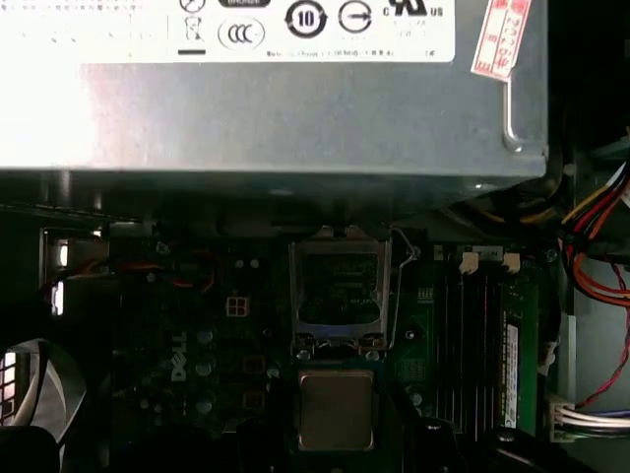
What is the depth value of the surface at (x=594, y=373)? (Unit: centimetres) 21.3 centimetres
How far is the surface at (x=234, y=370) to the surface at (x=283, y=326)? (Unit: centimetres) 3.5 centimetres
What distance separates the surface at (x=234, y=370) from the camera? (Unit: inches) 8.0 inches
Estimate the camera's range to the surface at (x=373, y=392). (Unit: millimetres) 151 millimetres
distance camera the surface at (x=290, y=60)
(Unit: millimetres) 65 millimetres
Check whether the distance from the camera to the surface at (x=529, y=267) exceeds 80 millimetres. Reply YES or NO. YES
